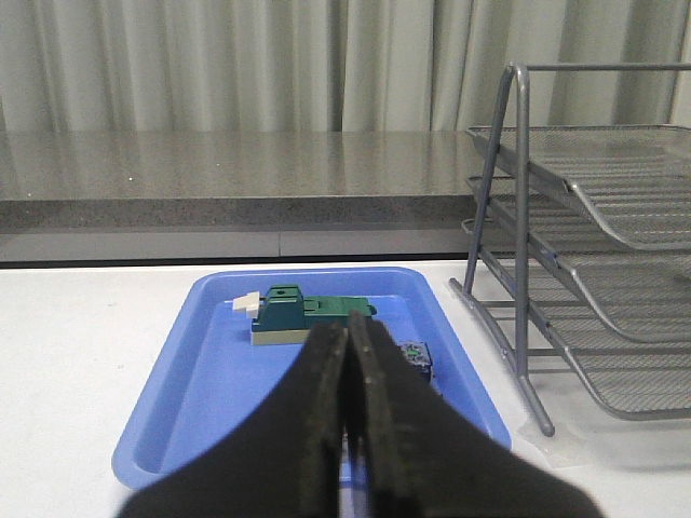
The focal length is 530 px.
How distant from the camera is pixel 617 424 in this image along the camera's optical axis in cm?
42.1

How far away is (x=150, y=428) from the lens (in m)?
0.381

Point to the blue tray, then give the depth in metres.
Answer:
[205,366], 0.490 metres

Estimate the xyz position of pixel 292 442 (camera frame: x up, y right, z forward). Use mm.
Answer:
(-27, -7, 70)

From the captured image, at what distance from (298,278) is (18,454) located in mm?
316

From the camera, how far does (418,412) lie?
7.7 cm

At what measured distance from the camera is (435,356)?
48.9 cm

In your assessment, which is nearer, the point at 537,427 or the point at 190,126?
the point at 537,427

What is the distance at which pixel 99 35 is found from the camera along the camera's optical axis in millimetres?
1227

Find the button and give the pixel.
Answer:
(418, 359)

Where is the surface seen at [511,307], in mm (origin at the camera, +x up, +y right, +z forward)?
(-79, 181, 584)

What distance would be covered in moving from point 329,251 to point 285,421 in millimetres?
661

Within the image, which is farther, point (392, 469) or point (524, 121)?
point (524, 121)

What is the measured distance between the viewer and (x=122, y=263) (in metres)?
0.725

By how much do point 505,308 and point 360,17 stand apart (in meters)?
0.899

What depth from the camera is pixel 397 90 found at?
1298 mm

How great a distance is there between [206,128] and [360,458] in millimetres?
1288

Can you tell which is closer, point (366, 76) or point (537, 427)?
point (537, 427)

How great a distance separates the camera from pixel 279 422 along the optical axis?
2.96 inches
